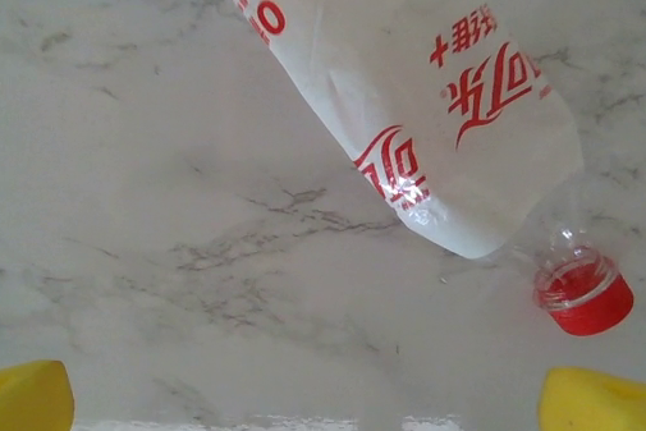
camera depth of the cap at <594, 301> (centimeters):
18
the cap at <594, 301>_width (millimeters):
27
